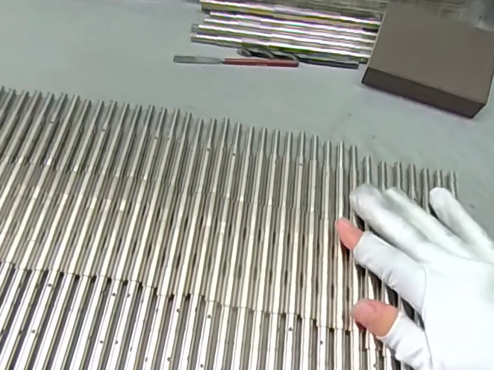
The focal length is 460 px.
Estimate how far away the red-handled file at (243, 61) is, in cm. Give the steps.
Opposite edges: (172, 58), (299, 63)
Real size ≈ 10.9 cm
Size in pixels = √((299 - 172)² + (63 - 58)²) = 127 px
Distance from the camera = focal length × real size / size in pixels = 460 × 10.9 / 127 = 39.5 cm
